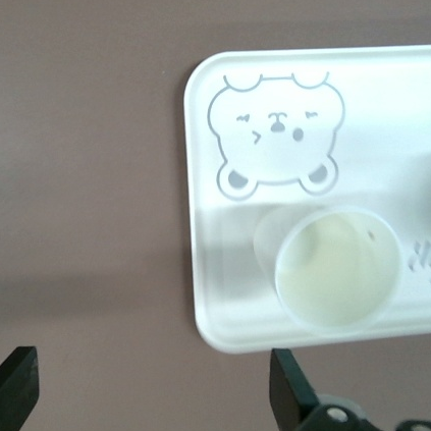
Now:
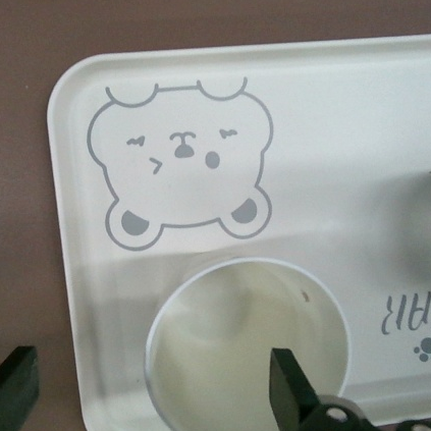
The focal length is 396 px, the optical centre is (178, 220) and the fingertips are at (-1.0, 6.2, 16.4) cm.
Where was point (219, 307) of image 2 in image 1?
[295, 245]
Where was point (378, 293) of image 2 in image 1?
[410, 240]
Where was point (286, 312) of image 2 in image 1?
[348, 249]
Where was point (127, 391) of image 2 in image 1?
[224, 303]
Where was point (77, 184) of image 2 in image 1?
[198, 149]
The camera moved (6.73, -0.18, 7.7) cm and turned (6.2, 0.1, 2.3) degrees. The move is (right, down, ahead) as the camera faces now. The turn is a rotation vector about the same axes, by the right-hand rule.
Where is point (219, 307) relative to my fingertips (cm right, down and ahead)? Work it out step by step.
In image 1: (295, 245)
Lens distortion: small
Without the rotation = (295, 245) rotated by (-6.2, -0.1, -2.3) degrees = (297, 284)
Disparity in x = 297 − 219 = 78 px
Pixels from centre = 297 − 178 = 119 px
Depth = (focal length × move right − pixels from centre × move ahead) / disparity = (396 × 6.73 − 119 × 7.7) / 78 = (2665.08 − 916.3) / 78 = 1748.78 / 78 = 22.4 cm
Right of the camera = (x − centre x) × depth / focal length = (219 − 178) × 22.4 / 396 = 2.3 cm
Down from the camera = (y − centre y) × depth / focal length = (307 − 220) × 22.4 / 396 = 4.9 cm
Offset = (right, down, depth) − fingertips = (2.3, 4.9, 22.4) − (-1.0, 6.2, 16.4) = (3.3, -1.3, 6.0) cm
Between the fingers? no
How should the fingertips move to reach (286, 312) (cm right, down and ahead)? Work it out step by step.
In image 1: (348, 249)
Lens distortion: small
Without the rotation = (348, 249) rotated by (-6.2, -0.1, -2.3) degrees = (351, 286)
Disparity in x = 351 − 286 = 65 px
Pixels from centre = 351 − 178 = 173 px
Depth = (focal length × move right − pixels from centre × move ahead) / disparity = (396 × 6.73 − 173 × 7.7) / 65 = (2665.08 − 1332.1) / 65 = 1332.98 / 65 = 20.5 cm
Right of the camera = (x − centre x) × depth / focal length = (286 − 178) × 20.5 / 396 = 5.6 cm
Down from the camera = (y − centre y) × depth / focal length = (312 − 220) × 20.5 / 396 = 4.8 cm
Offset = (right, down, depth) − fingertips = (5.6, 4.8, 20.5) − (-1.0, 6.2, 16.4) = (6.6, -1.4, 4.1) cm
Between the fingers? no
